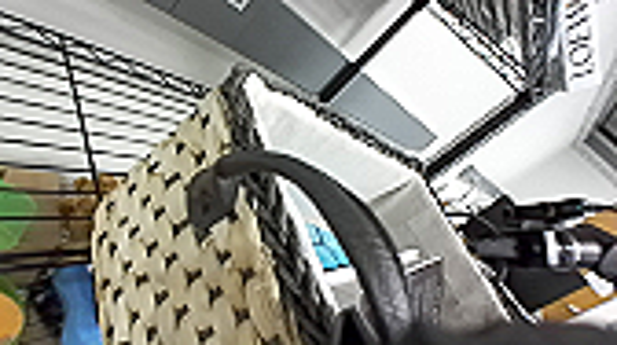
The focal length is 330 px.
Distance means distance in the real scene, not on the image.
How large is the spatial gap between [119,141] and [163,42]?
24.9cm

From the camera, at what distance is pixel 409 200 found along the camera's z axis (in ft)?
1.55

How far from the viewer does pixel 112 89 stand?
62.8cm

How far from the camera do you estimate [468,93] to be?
1351 mm

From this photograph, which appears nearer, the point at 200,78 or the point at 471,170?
the point at 200,78

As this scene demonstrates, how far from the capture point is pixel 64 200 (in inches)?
23.60

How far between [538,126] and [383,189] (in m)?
2.84

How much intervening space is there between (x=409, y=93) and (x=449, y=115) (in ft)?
1.36

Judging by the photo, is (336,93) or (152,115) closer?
(152,115)

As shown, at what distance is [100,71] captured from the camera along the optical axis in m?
0.60

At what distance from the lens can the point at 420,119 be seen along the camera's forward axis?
1328 mm

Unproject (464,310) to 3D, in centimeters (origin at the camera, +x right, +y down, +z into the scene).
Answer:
(21.3, 17.1, 43.5)

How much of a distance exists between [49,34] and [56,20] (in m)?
0.03

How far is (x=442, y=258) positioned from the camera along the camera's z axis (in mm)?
443

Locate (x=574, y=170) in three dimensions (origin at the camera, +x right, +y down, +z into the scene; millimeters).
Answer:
(3089, -126, 3730)

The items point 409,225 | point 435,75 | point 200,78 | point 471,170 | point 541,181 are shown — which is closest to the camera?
point 409,225

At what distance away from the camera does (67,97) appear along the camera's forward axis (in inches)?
23.51
